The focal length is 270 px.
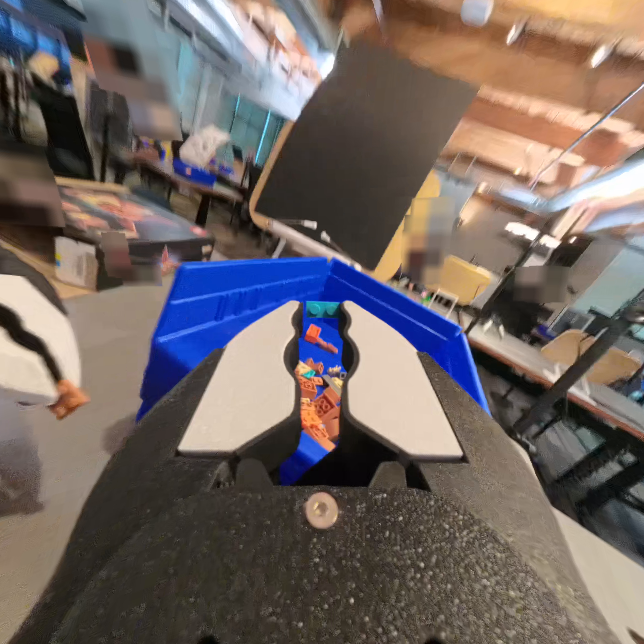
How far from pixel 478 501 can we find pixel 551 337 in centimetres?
425.9

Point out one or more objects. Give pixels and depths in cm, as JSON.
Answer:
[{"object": "dark panel", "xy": [362, 150], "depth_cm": 52.4}, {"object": "teal two-stud brick", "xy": [322, 311], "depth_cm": 13.3}, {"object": "open blue bin", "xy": [244, 289], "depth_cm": 23.8}]

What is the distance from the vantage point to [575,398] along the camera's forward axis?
1336mm

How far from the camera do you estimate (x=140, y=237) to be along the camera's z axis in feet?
1.433

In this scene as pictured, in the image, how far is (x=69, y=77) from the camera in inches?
122.03

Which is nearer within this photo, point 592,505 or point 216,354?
point 216,354

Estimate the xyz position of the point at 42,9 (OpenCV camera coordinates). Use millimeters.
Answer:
(-3807, -4259, 3679)

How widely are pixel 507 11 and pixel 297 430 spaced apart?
13.176 ft

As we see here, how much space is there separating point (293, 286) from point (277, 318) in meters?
0.221

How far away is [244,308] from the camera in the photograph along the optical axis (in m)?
0.254

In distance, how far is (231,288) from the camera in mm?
224

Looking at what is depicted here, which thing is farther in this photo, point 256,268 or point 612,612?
point 612,612

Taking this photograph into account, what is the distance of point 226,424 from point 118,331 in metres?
0.366

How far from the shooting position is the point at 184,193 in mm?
4602

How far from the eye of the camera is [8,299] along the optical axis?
152mm

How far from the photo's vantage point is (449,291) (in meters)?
1.713

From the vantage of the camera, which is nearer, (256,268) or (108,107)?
(256,268)

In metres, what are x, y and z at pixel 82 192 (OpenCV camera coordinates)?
(-0.435, -0.236, 0.491)
